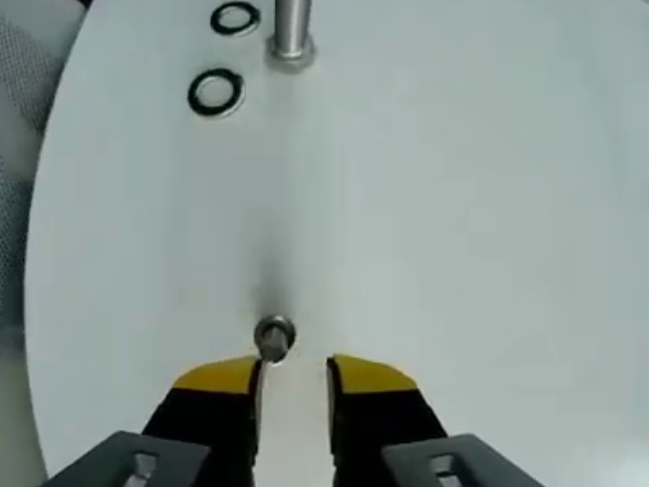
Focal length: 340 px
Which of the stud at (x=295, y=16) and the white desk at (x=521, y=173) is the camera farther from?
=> The white desk.
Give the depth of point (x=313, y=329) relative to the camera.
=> That's 17.3 centimeters.
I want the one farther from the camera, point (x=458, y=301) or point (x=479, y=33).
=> Looks like point (x=479, y=33).
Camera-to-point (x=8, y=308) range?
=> Close to 15.7 centimeters.
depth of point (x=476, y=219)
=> Approximately 19.4 centimeters.
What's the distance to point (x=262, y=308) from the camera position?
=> Maybe 17.2 centimeters.
